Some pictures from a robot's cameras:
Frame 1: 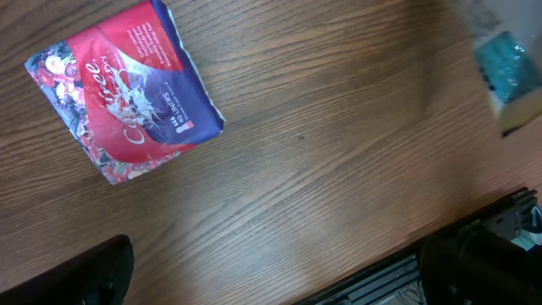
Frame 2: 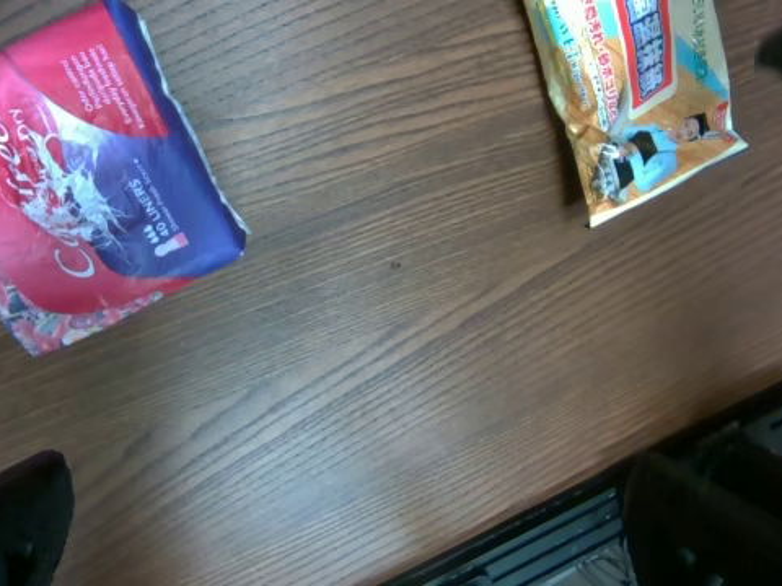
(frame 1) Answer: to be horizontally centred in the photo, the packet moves right.
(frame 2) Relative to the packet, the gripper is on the left.
